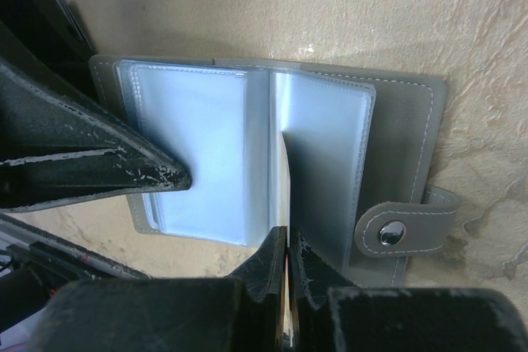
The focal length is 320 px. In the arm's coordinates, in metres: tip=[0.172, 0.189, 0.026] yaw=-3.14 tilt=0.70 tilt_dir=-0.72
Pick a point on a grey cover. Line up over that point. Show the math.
Grey cover: at (402, 109)
Spot straight below the gripper: (311, 218)
Gap right in the picture ≈ 0.040 m
Gap up in the picture ≈ 0.059 m
Picture right, in the arm's axes = (cos(yaw), sin(yaw)) = (cos(-3.14), sin(-3.14)) = (-1.000, -0.002)
Picture up, in the arm's axes = (-sin(yaw), cos(yaw)) = (0.002, -1.000)
Move = gap right × picture right + gap up × picture up = 0.040 × (-1.000, -0.002) + 0.059 × (0.002, -1.000) = (-0.040, -0.059) m
Goal = tip + move = (0.172, 0.189) + (-0.040, -0.059) = (0.132, 0.130) m
Distance to move = √((-0.040)² + (-0.059)²) = 0.071 m
Lined up before the move (within 0.02 m)? 0.071 ≥ 0.02, so no
